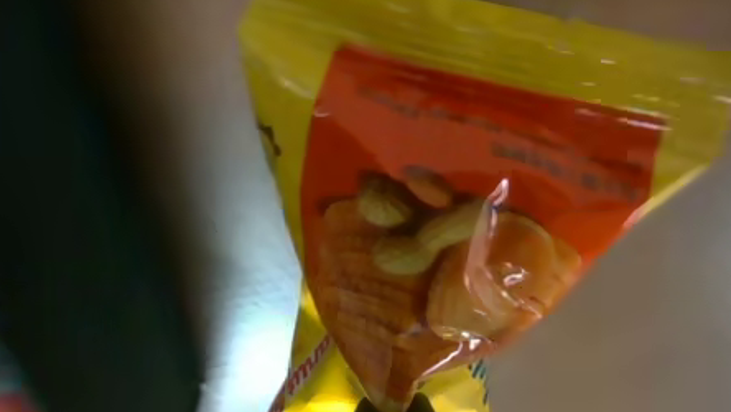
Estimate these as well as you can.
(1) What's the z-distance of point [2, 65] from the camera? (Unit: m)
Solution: 0.111 m from the camera.
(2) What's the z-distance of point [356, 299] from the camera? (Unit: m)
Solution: 0.084 m from the camera.
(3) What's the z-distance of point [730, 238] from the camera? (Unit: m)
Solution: 0.190 m from the camera.
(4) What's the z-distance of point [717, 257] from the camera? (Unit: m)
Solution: 0.193 m from the camera.
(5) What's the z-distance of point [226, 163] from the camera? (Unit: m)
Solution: 0.164 m from the camera.
